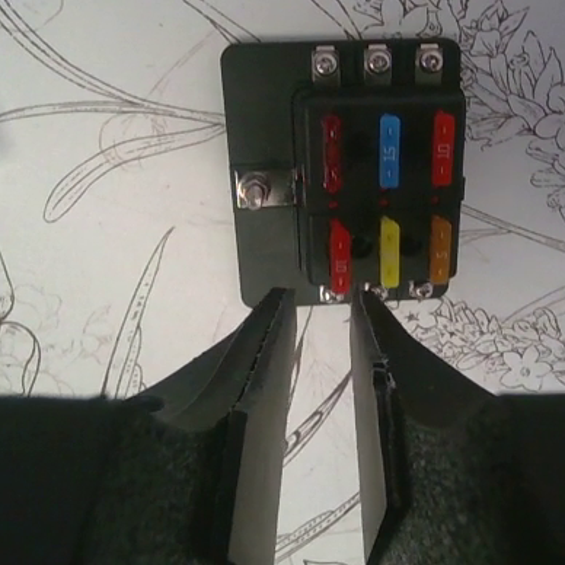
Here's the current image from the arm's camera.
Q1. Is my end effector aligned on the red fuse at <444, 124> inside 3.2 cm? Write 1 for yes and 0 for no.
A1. 0

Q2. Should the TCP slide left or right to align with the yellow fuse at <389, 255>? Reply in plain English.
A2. right

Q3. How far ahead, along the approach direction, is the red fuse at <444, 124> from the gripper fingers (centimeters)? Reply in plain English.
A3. 4.3 cm along the approach axis.

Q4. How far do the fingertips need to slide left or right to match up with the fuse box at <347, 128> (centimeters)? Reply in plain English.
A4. Just about 1.0 cm right.

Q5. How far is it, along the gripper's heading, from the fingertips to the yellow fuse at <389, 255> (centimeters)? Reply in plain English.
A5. The yellow fuse at <389, 255> is 2.1 cm ahead.

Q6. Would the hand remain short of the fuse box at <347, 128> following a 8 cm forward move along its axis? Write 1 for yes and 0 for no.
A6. 0

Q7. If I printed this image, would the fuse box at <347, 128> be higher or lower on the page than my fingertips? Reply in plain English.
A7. In the image, the fuse box at <347, 128> appears higher than the fingertips.

